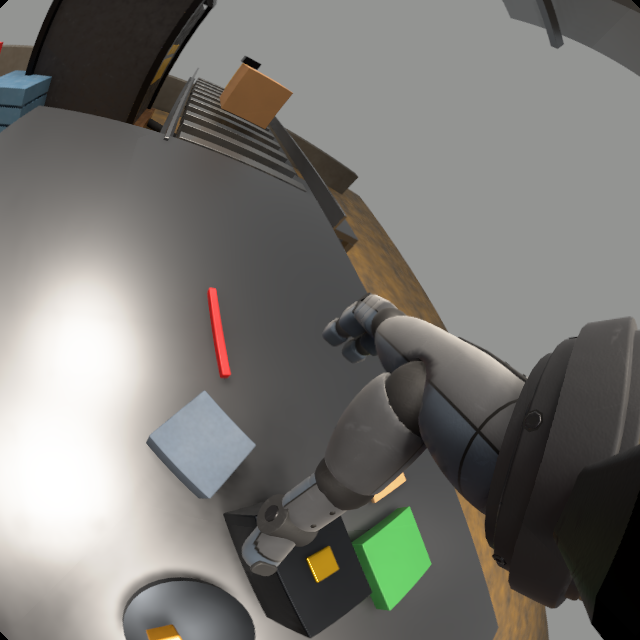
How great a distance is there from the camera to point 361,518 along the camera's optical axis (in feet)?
1.038

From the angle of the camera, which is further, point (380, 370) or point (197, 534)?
point (380, 370)

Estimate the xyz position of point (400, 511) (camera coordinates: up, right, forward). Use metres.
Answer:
(-0.306, 0.128, 0.341)

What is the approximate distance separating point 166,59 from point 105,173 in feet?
7.693

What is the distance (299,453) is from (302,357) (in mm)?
161

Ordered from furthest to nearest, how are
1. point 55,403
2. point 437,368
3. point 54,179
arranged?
point 54,179, point 55,403, point 437,368

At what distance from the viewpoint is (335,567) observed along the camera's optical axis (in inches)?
6.88

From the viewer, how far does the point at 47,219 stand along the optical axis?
0.230 m

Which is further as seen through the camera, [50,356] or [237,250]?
[237,250]

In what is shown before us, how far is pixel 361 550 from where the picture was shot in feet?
0.851

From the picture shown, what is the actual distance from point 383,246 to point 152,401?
4.712 m

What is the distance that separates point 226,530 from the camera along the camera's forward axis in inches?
8.24

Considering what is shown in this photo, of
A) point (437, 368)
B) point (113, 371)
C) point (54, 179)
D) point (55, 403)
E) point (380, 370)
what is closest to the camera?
point (437, 368)

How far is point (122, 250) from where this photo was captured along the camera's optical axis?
310 mm

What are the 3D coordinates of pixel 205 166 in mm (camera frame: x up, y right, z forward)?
(408, -304, 591)

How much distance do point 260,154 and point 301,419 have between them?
4.059ft

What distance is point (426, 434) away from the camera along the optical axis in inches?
2.25

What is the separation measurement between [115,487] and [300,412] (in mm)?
264

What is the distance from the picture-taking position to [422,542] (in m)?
0.314

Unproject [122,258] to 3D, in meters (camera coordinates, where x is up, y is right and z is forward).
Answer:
(0.088, -0.281, 0.305)

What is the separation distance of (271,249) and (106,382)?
1.402ft

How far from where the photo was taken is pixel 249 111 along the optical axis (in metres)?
0.994

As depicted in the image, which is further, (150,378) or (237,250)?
(237,250)
